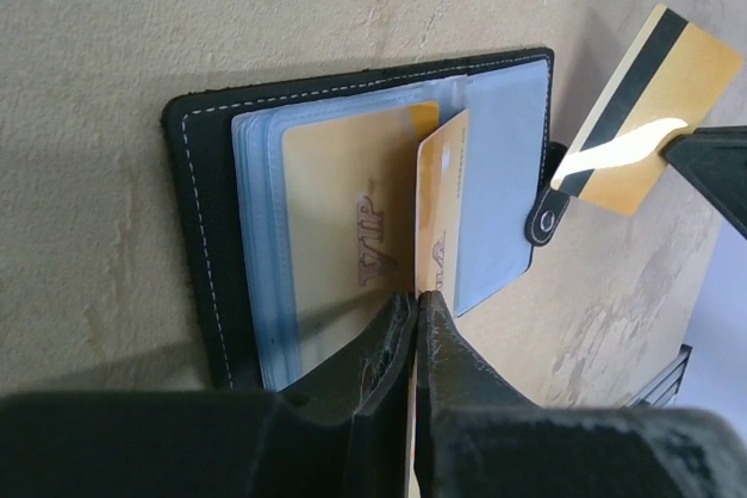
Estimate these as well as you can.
If a detector's box slid from the gold card at (677, 69) onto the orange-gold credit card at (442, 149) by mistake, did it slide right or left?
left
Viewed from the camera, which direction does the gold card at (677, 69) move if it trades places with the orange-gold credit card at (442, 149): right or left?
left
If the robot turned its wrist camera as little as possible so that the card holder at (200, 113) ended up dead centre, would it turn left or right?
left
